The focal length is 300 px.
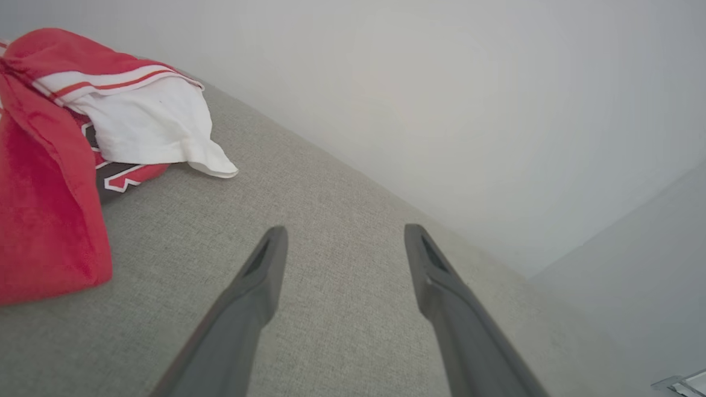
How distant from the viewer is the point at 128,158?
0.699 feet

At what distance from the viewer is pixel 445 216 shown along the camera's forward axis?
0.725 metres

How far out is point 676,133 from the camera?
57.1cm

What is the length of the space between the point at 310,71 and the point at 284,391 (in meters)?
0.525

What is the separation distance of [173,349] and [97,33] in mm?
705

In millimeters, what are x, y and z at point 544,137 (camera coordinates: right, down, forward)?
(387, -123, 596)

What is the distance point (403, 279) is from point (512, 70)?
1.472ft

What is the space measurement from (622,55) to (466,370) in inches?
27.30

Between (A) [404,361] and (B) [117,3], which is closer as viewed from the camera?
(A) [404,361]

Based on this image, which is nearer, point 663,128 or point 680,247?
point 663,128

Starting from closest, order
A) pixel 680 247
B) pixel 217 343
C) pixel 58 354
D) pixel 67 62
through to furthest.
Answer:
pixel 217 343 < pixel 58 354 < pixel 67 62 < pixel 680 247

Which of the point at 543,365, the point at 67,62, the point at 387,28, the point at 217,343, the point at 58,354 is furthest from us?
the point at 387,28

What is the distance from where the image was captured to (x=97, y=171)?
0.653ft

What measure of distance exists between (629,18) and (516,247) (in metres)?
0.522

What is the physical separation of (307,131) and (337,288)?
44.0cm

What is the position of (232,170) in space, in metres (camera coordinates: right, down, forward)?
(-0.113, -0.026, 0.277)

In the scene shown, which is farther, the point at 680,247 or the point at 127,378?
the point at 680,247

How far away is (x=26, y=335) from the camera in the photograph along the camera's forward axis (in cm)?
14.5

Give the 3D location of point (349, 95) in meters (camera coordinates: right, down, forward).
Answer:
(-0.008, -0.205, 0.584)

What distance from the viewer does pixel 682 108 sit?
54.3 centimetres

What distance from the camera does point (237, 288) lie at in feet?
0.269

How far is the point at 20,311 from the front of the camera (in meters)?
0.149

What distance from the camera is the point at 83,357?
152 mm
